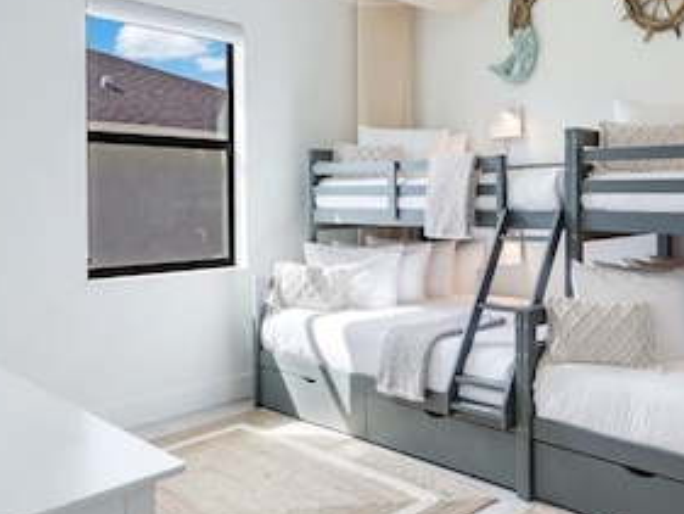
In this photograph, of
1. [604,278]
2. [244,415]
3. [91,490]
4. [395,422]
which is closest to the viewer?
[91,490]

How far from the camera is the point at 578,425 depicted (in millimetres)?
2418

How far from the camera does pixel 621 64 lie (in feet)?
11.5

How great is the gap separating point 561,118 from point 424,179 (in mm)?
1024

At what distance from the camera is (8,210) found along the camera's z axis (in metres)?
3.51

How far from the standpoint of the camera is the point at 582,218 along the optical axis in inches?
104

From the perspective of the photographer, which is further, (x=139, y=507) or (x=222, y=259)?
(x=222, y=259)

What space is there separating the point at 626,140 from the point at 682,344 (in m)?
1.10

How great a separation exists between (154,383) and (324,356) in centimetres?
98

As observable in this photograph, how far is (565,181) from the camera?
2.68m

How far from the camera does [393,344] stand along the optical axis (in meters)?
3.11

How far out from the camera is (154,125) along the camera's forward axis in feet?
13.2

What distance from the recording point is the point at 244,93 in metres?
4.19

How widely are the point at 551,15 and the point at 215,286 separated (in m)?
2.52

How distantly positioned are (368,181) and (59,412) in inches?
94.5

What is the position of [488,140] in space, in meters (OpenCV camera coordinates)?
(0.96, -0.76, 4.30)

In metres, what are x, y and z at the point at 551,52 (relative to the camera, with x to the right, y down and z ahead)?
(1.25, -1.23, 3.87)

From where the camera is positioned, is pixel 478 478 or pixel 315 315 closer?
pixel 478 478

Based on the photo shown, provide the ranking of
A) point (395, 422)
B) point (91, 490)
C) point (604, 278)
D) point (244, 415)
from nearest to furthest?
point (91, 490) < point (604, 278) < point (395, 422) < point (244, 415)

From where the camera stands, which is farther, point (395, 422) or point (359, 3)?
point (359, 3)

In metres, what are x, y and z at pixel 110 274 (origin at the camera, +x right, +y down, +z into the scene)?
(-1.11, 0.07, 3.91)

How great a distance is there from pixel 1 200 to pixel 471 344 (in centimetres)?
218

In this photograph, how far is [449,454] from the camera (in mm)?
2996
